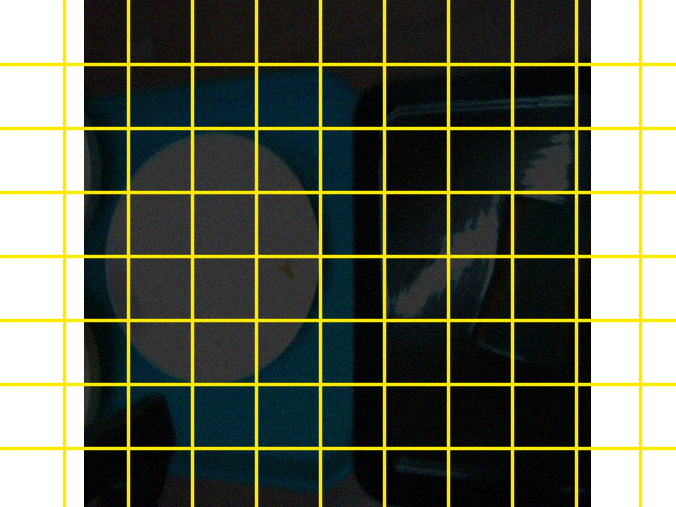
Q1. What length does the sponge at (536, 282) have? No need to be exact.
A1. 4 inches

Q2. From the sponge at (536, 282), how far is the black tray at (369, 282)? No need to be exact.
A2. 4 inches

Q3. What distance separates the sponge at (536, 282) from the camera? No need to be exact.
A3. 12 inches

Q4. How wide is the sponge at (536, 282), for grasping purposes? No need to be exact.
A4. 2 inches

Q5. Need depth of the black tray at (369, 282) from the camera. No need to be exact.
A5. 13 inches

